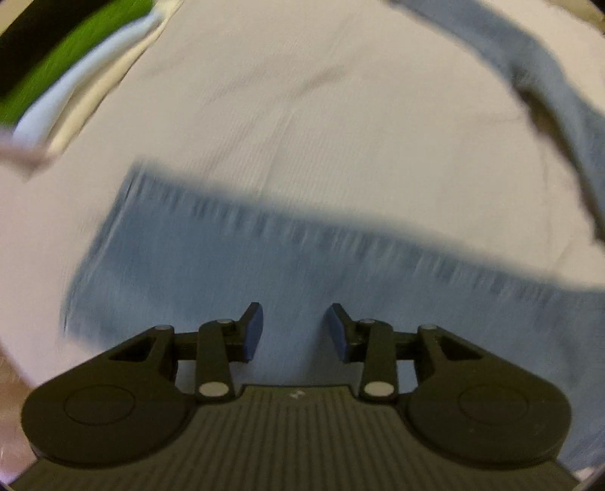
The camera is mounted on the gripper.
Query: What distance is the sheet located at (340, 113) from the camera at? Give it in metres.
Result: Maybe 0.246 metres.
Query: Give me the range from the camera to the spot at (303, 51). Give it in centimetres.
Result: That's 27.1 centimetres.
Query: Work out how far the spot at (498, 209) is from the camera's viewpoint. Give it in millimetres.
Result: About 215 millimetres from the camera.
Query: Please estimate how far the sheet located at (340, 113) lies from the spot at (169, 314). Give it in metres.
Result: Roughly 0.231 metres.
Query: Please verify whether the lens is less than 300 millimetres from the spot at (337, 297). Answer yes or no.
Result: Yes.
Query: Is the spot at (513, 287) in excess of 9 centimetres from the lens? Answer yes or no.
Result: Yes.
